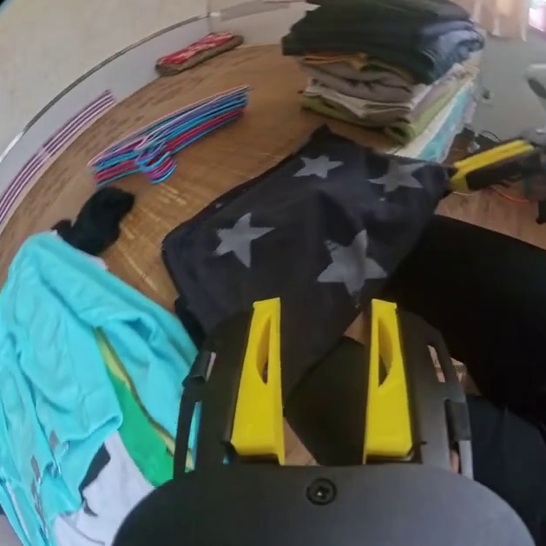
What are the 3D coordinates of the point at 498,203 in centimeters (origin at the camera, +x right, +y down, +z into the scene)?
(110.0, -39.7, 86.3)

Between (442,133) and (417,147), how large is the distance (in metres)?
0.19

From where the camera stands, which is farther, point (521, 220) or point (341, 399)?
point (521, 220)

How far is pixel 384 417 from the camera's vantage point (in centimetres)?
5.8

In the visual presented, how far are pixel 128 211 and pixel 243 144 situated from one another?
0.920ft

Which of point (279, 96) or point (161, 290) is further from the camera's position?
point (279, 96)

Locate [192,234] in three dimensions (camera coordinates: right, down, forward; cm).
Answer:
(-11.1, -5.2, 33.3)

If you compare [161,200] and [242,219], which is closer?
[242,219]

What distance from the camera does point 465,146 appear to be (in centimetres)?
109.7

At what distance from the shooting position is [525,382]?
137 mm

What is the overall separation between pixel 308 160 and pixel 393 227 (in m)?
0.20

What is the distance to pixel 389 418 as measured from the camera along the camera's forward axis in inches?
2.25

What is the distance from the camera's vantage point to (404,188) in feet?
0.94

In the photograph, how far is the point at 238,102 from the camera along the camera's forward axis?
54.9 cm

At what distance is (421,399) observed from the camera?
0.06 metres

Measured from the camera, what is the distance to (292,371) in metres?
0.21

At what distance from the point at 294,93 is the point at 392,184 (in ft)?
1.81

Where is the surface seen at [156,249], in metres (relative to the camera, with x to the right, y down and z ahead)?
(-0.194, -0.041, 0.393)

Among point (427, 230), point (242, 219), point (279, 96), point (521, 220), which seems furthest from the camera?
point (521, 220)

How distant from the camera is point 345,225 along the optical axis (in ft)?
0.90

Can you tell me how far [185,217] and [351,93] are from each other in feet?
1.36

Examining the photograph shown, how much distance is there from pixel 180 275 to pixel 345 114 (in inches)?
18.43

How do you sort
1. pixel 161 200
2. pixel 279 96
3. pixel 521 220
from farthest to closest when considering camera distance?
pixel 521 220
pixel 279 96
pixel 161 200
